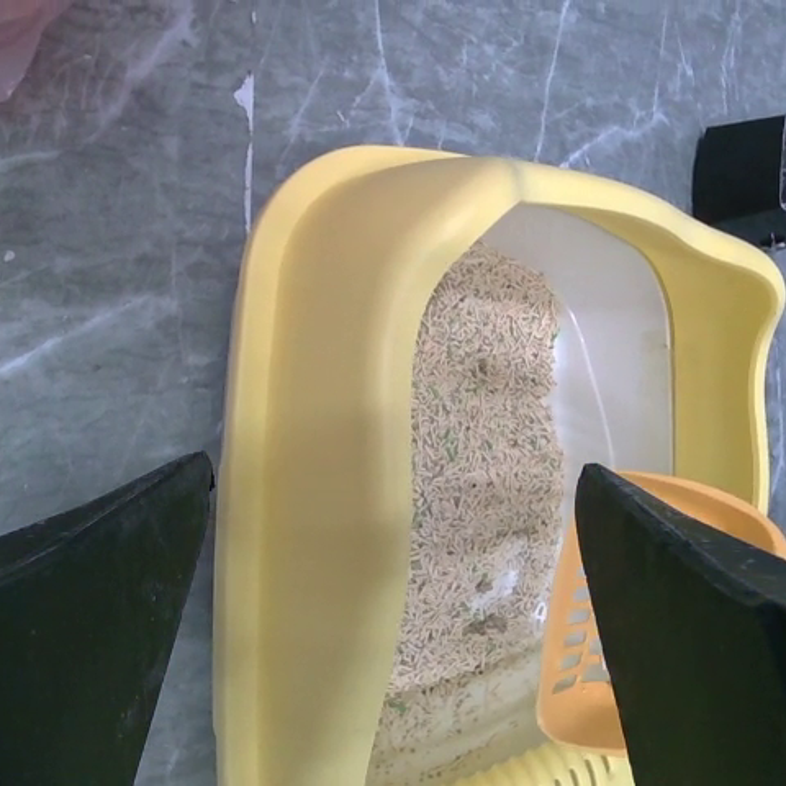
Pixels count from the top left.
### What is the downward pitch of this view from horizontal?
About 57 degrees

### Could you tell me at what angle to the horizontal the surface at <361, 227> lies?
About 79 degrees

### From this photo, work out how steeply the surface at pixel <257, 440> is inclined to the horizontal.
About 23 degrees

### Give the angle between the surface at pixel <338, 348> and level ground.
About 83 degrees

